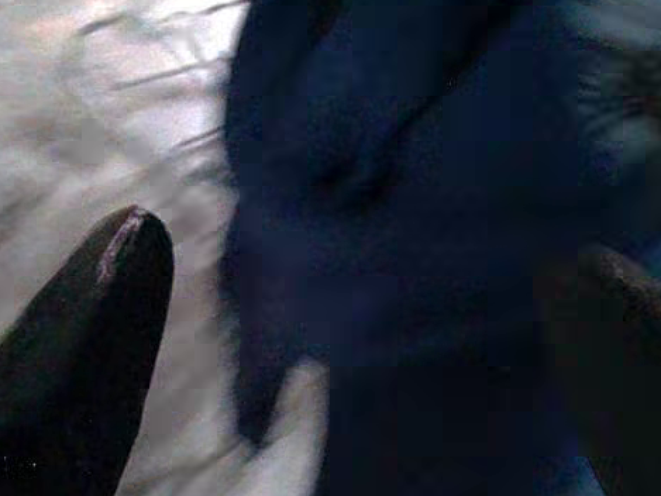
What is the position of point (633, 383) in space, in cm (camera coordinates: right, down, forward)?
(4.2, 1.9, 8.0)

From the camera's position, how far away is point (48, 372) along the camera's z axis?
0.063m

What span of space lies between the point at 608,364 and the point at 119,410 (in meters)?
0.071

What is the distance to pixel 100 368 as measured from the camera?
0.070 m

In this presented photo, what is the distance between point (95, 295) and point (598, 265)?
75 millimetres

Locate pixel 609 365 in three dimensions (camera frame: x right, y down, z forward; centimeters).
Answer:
(4.1, 1.7, 8.6)

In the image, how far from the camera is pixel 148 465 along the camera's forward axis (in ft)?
2.441

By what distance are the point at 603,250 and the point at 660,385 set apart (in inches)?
1.00

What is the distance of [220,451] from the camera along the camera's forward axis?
78.4cm

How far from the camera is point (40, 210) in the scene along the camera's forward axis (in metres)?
0.984

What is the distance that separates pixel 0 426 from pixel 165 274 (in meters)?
0.042

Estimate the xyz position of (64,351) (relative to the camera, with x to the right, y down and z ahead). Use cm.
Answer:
(-3.1, 1.2, 6.5)

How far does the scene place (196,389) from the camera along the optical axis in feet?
2.748

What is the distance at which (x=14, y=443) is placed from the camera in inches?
2.36

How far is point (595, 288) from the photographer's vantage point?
0.296ft

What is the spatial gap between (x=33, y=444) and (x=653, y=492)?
0.077 meters

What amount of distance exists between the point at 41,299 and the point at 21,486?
0.025 metres

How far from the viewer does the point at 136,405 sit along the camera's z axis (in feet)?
0.279
